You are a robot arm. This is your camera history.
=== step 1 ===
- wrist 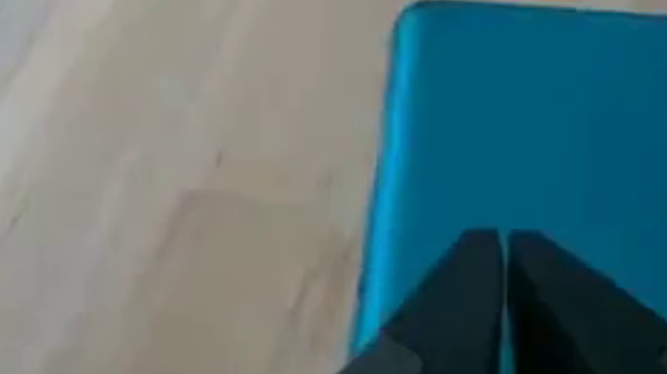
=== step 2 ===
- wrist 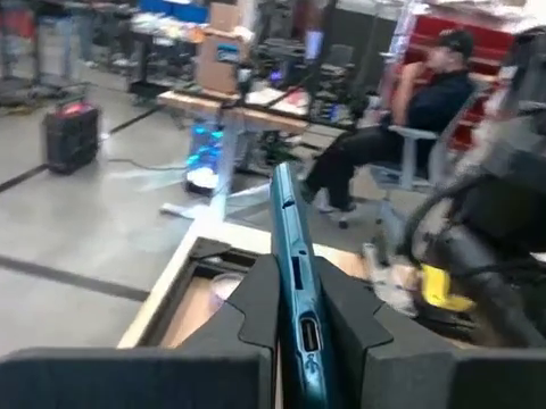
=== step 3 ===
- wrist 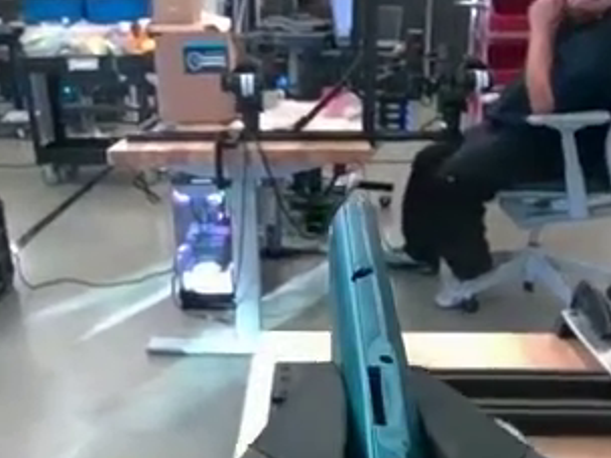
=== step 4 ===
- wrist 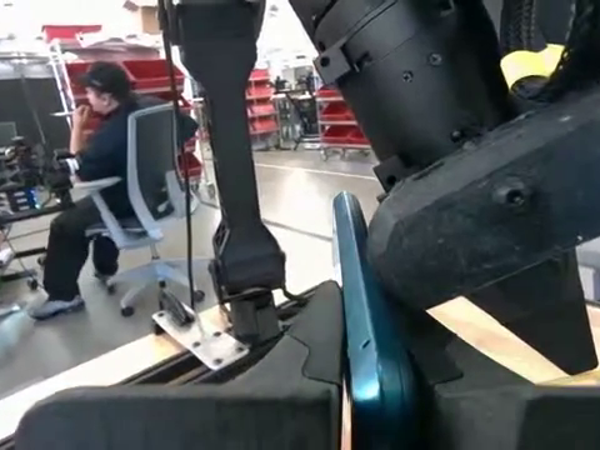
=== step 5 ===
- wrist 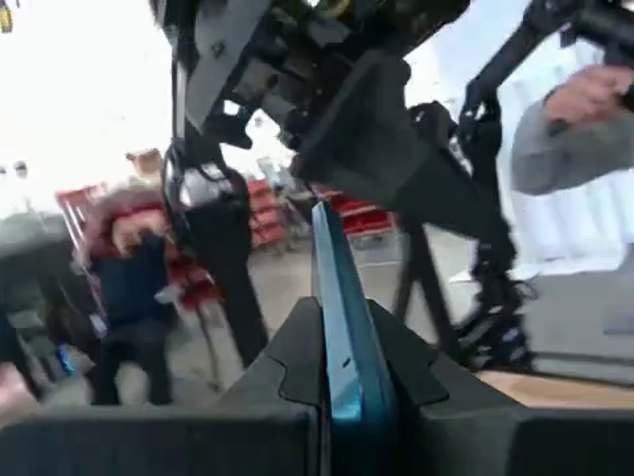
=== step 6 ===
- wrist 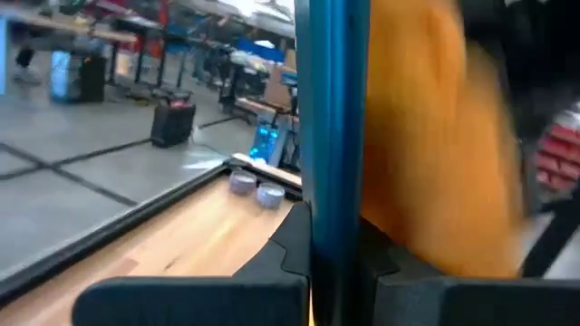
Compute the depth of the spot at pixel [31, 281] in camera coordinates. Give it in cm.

31

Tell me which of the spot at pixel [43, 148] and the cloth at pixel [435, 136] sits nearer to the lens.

cloth at pixel [435, 136]

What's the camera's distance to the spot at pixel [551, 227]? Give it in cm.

58

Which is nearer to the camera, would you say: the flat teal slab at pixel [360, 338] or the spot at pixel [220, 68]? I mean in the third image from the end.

flat teal slab at pixel [360, 338]

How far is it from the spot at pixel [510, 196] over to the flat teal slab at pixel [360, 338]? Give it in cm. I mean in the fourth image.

4

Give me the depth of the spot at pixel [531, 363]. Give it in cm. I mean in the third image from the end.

45

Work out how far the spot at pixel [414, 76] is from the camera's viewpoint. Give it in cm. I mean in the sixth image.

9

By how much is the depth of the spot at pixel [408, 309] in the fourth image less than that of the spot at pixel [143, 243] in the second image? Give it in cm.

183

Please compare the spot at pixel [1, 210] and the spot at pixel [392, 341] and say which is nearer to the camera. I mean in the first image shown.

spot at pixel [392, 341]

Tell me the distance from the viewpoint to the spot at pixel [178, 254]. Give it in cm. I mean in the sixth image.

43

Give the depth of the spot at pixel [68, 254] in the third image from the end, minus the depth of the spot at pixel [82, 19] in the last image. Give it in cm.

-96

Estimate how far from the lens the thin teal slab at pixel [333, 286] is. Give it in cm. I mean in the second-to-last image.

9

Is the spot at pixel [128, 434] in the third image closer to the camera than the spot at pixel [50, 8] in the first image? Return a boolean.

false

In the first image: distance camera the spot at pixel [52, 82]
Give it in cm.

18

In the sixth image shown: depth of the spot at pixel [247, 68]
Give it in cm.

405

